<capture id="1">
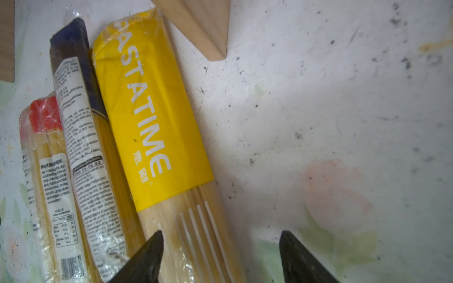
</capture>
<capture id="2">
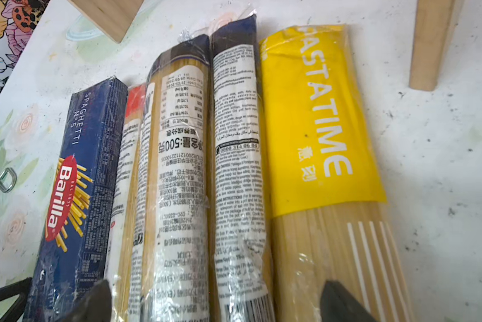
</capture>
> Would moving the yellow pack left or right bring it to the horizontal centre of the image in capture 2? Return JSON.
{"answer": "left"}
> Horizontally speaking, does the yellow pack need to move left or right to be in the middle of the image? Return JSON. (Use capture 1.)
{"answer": "right"}
